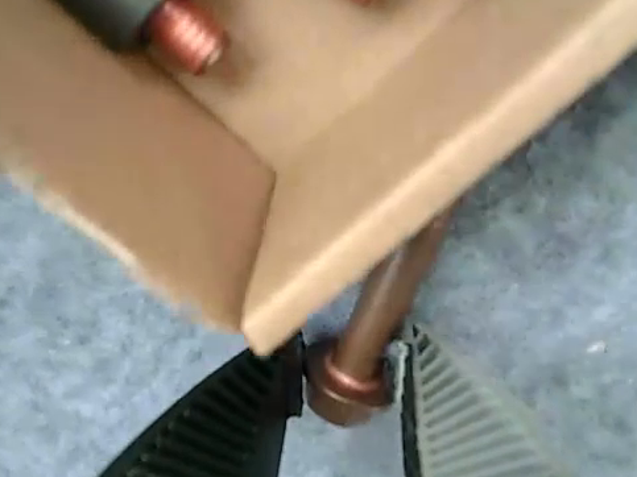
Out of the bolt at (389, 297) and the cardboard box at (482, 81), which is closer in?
cardboard box
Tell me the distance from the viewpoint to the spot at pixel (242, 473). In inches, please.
3.6
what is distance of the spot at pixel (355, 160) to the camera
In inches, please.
3.0
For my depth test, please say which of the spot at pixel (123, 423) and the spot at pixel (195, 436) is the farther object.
spot at pixel (123, 423)
